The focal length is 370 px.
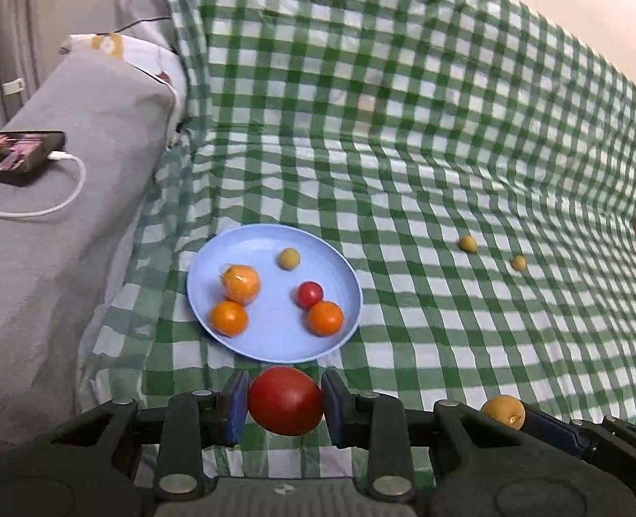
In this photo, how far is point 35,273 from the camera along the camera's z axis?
0.708 ft

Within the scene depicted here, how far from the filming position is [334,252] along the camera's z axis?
17.71 inches

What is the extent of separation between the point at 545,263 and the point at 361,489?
2.228 ft

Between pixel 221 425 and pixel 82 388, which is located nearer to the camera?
pixel 221 425

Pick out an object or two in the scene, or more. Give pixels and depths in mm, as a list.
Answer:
- small yellow fruit [288, 258]: 431 mm
- blue plate [263, 242]: 452 mm
- small red tomato [310, 294]: 394 mm
- green-white checked cloth [395, 159]: 670 mm
- phone [1, 156]: 232 mm
- grey armrest [28, 218]: 223 mm

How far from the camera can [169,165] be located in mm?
488

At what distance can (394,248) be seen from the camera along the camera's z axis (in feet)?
1.710

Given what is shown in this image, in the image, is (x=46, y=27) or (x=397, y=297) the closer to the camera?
(x=397, y=297)

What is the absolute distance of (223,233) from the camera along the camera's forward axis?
42.7 centimetres

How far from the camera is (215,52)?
561 millimetres

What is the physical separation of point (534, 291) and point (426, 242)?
21.1cm

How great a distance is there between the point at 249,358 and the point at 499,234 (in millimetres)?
506

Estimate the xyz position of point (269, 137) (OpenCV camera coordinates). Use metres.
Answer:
(-0.089, -0.230, 0.657)

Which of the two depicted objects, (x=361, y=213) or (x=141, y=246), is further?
(x=361, y=213)

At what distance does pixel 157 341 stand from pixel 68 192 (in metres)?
0.168

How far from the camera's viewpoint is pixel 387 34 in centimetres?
59.0

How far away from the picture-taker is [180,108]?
1.750ft

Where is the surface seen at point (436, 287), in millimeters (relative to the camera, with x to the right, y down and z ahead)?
(164, 38, 484)
